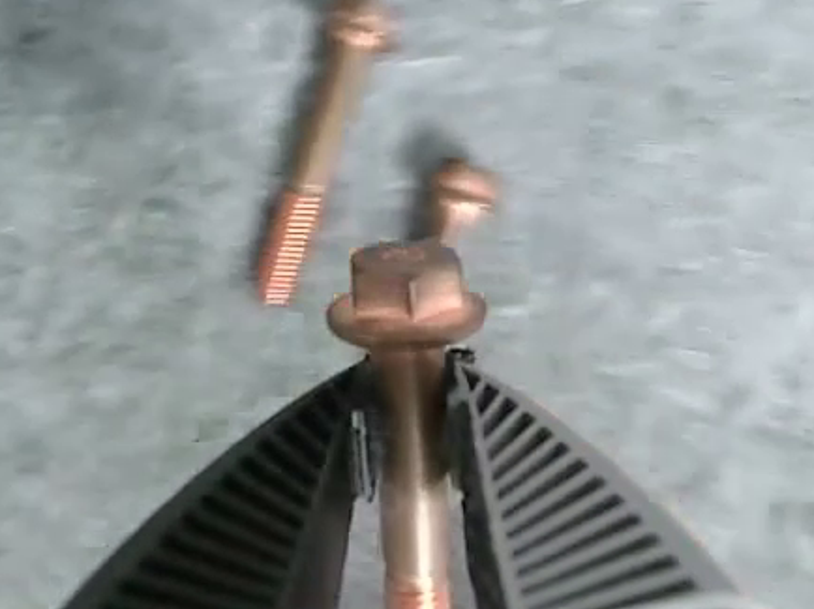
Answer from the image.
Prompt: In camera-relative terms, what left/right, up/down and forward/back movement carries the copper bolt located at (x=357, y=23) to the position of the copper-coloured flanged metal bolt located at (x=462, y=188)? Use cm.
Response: 2.5 right, then 3.8 down, then 0.7 forward

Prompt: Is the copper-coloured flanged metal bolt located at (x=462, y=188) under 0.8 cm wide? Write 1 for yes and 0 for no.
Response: 0

